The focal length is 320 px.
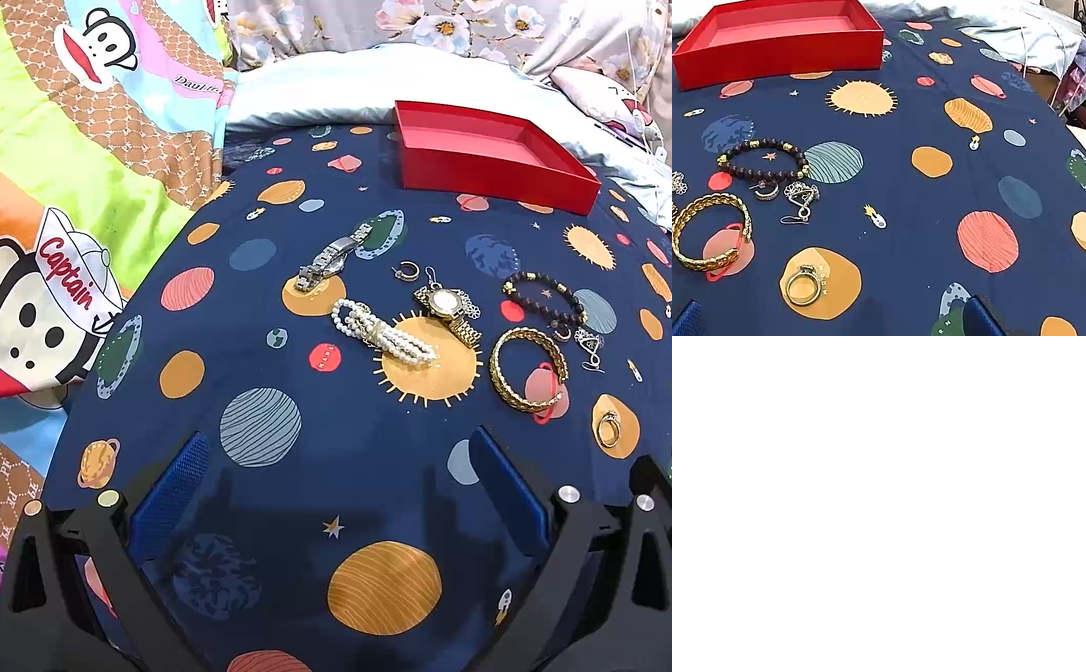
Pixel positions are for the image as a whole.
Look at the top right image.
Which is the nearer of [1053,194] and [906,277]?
[906,277]

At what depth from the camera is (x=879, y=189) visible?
0.229m

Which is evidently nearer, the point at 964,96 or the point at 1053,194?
the point at 1053,194

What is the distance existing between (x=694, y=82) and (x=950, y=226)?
0.312 m

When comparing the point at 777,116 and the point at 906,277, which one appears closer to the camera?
the point at 906,277

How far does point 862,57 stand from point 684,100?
20.5cm

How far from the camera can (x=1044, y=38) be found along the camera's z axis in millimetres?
637

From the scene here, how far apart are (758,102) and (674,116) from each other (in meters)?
0.094

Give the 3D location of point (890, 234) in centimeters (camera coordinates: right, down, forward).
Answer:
(0.8, 4.2, 20.2)

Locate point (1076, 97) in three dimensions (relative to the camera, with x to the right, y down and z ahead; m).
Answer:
(0.597, -0.228, 0.816)

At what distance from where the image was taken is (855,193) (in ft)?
0.737

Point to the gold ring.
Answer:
(803,284)

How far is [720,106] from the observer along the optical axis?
29.4cm

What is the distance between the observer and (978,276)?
18.5 centimetres

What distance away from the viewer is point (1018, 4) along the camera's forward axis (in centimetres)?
77.8

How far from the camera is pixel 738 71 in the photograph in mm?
323

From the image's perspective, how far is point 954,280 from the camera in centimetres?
18.1

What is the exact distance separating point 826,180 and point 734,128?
11.1cm
